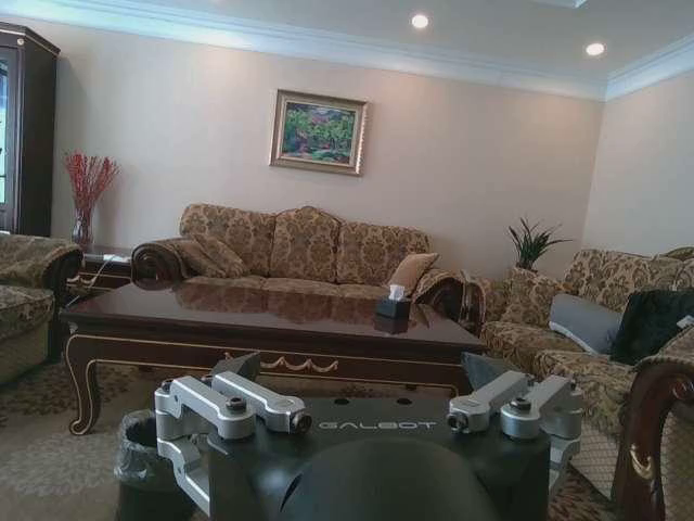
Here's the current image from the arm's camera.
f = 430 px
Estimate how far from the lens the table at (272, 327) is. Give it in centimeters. That's 166.1 centimeters.
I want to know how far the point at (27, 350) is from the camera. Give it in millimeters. It's roughly 2036 millimeters from the lens.
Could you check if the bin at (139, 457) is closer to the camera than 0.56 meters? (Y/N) N
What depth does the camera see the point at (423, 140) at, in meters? Depth: 3.747 meters.
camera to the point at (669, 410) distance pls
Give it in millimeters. I'd estimate 1333 millimeters.
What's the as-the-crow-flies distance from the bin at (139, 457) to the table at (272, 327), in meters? About 0.641 meters apart.
